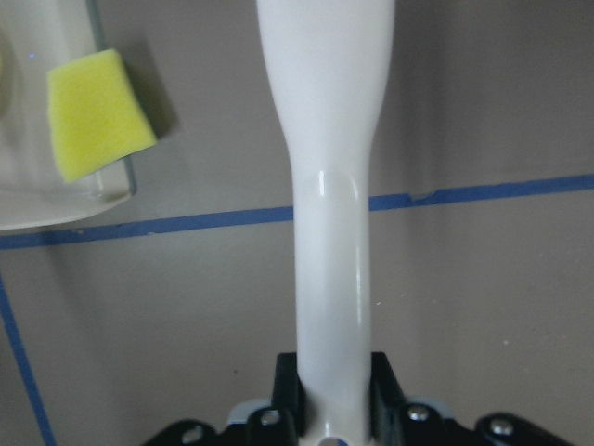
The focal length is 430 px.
- Taking depth into account, what's the distance between the spot at pixel <307, 367> and the spot at pixel <463, 317>?
- 8.2 inches
- I'd like to know the distance between the spot at pixel <101, 273> and the spot at pixel <461, 285>.
- 9.9 inches
- Is the gap between the camera and the spot at pixel <101, 273> smaller than 21 inches? Yes or no?
- yes
